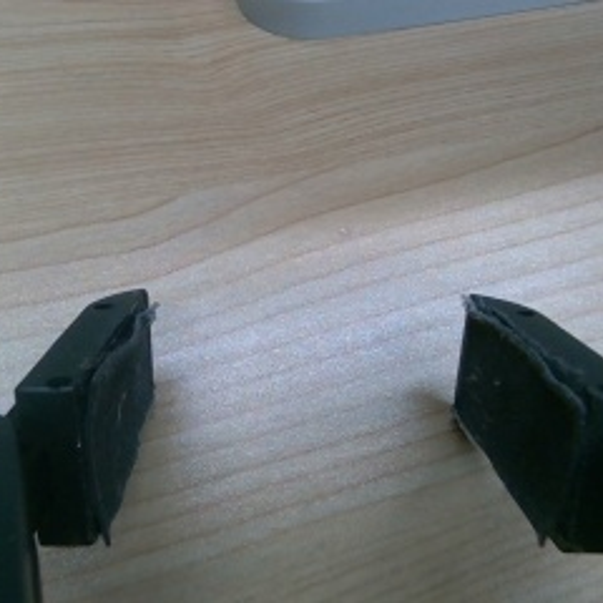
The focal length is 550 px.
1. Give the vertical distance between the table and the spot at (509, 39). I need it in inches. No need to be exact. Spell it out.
zero inches
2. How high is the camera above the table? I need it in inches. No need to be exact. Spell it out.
four inches
